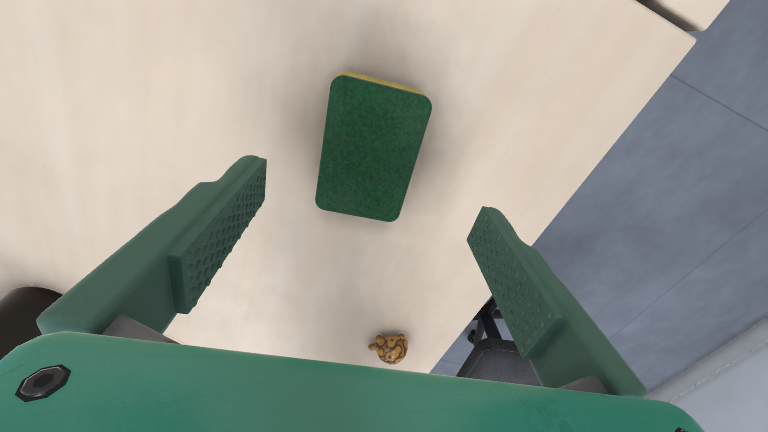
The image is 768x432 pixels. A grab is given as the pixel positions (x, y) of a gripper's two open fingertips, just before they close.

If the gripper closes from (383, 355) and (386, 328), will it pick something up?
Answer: Yes

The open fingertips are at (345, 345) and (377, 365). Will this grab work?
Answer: No

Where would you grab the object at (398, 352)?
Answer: [[365, 358], [421, 330]]

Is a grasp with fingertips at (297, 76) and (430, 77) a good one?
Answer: No

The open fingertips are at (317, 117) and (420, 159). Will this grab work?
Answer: Yes

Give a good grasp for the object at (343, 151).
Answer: [[311, 134], [424, 158]]

